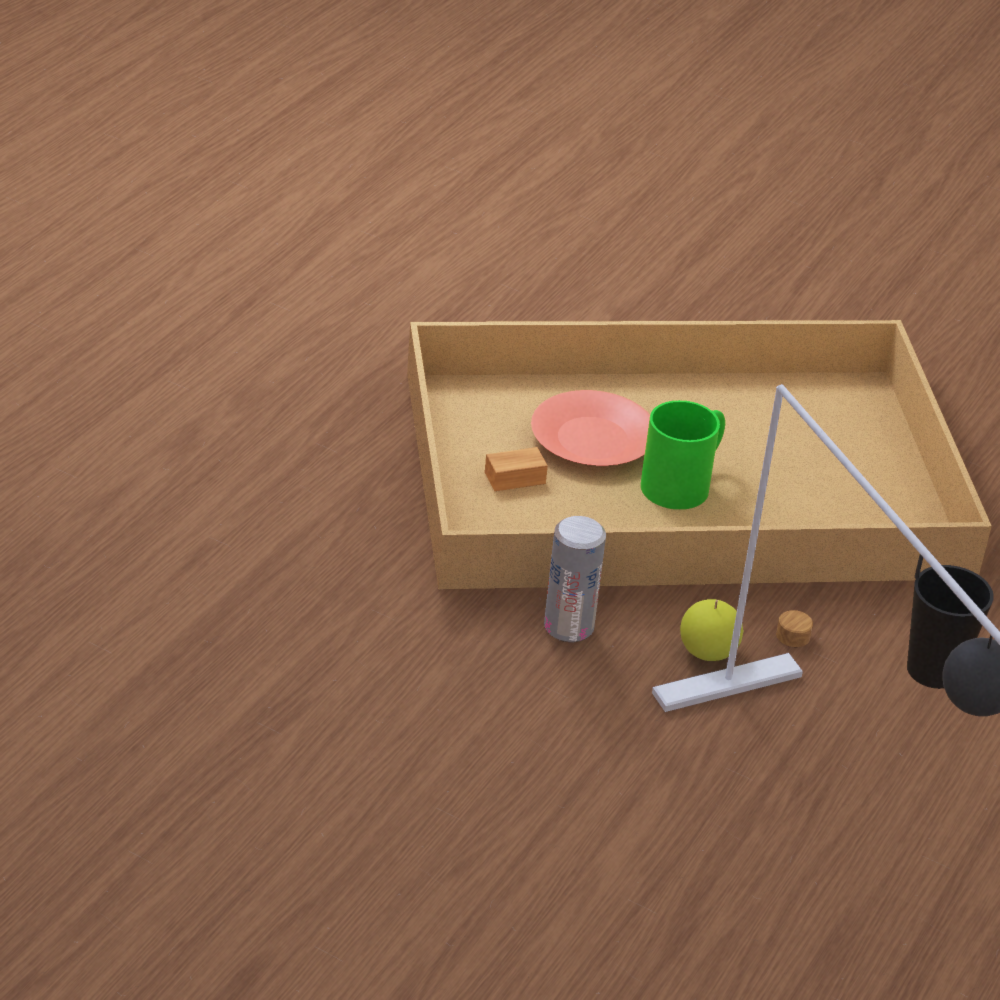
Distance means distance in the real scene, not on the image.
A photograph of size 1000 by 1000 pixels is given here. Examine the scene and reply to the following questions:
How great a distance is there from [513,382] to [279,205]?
1.603 feet

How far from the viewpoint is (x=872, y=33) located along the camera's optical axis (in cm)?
364.3

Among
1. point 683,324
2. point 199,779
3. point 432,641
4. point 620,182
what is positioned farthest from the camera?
point 620,182

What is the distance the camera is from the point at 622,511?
8.684ft

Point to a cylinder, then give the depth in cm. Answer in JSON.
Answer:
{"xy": [794, 628], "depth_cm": 247.9}

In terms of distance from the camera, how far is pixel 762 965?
7.019ft

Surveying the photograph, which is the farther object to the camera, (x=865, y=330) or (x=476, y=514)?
(x=865, y=330)

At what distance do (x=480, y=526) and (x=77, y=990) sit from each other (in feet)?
2.500

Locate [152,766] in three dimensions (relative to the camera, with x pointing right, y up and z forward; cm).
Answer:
(-33.7, -25.8, 228.2)

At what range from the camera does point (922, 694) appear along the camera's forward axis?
244.6 cm

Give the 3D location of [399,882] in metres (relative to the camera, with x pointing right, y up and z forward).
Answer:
(-0.093, -0.355, 2.187)

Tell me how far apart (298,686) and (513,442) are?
1.590ft

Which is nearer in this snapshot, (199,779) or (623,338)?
(199,779)

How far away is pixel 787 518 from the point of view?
2.659 meters

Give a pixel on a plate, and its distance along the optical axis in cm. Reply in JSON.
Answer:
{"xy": [592, 427], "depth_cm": 276.2}

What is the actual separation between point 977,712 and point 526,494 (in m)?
0.808

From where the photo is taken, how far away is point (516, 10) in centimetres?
361.6

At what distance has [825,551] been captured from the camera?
2552mm

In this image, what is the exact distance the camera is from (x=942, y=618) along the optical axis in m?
2.009
